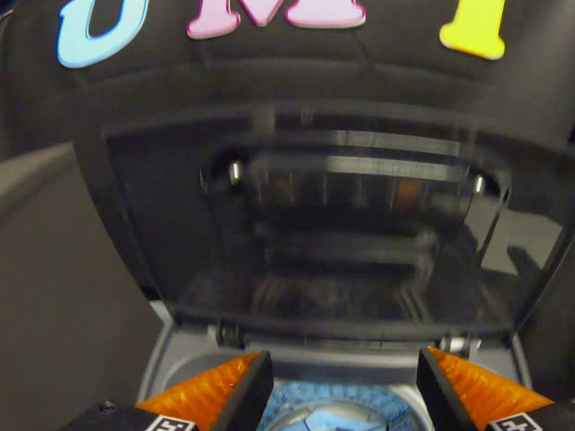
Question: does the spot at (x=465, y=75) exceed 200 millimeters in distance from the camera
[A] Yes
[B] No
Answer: A

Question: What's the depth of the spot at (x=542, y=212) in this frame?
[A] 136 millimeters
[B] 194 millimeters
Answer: B

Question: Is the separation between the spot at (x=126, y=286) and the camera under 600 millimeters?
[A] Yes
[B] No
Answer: A

